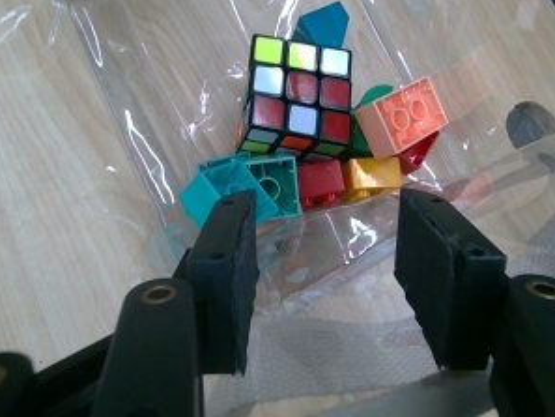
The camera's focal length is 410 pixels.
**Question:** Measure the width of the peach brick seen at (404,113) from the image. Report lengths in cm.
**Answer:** ~3.3 cm

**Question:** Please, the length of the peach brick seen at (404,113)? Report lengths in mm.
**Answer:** ~51 mm

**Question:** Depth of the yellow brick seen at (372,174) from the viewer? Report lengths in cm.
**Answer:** ~24.3 cm

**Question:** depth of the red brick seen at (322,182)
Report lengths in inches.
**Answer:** ~9.3 in

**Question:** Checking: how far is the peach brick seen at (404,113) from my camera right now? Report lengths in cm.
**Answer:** ~23.9 cm

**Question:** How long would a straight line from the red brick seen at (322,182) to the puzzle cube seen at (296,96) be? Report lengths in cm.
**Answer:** ~5.2 cm

